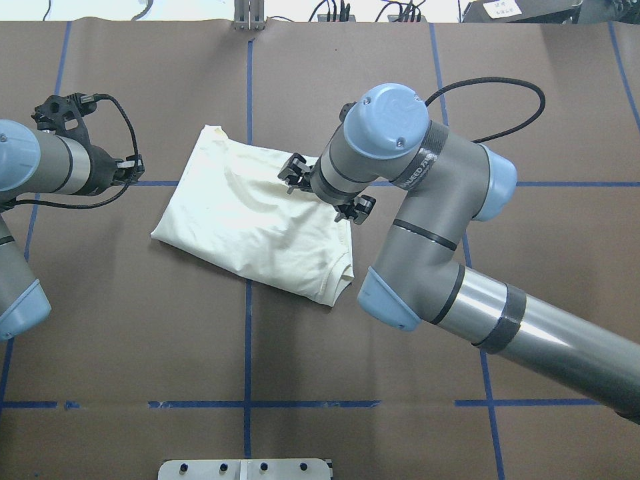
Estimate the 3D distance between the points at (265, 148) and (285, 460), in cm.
55.7
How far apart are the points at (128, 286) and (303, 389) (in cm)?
35.1
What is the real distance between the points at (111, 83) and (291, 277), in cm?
56.4
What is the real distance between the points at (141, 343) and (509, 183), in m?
0.601
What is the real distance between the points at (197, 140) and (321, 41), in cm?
36.7
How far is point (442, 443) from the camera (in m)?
0.738
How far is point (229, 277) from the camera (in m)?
0.827
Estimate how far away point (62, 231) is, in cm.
85.9
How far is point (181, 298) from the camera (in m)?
0.819
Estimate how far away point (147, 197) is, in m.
0.890
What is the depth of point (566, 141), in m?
0.937
